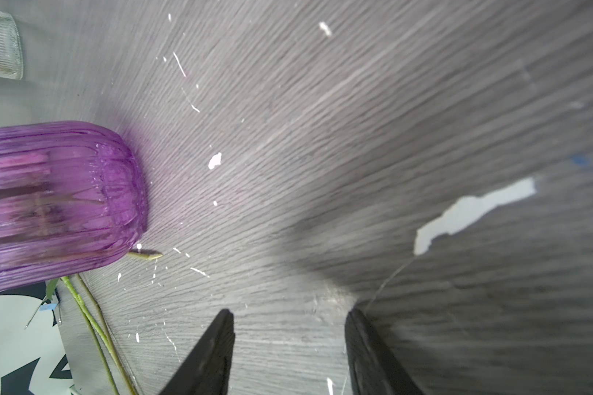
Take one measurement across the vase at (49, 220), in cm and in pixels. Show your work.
True size ≈ 9.0 cm
Endpoints: (39, 123), (55, 277)
Apparent size = √((55 - 39)² + (277 - 123)²) = 155 px
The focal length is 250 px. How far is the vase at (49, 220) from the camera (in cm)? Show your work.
Distance = focal length × true size / apparent size = 250 × 9.0 / 155 = 14.5 cm
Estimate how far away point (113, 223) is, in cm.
16.4
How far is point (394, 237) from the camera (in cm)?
8.2
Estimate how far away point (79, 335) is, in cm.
43.4
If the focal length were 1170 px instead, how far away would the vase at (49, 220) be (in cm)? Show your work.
Distance = focal length × true size / apparent size = 1170 × 9.0 / 155 = 67.9 cm
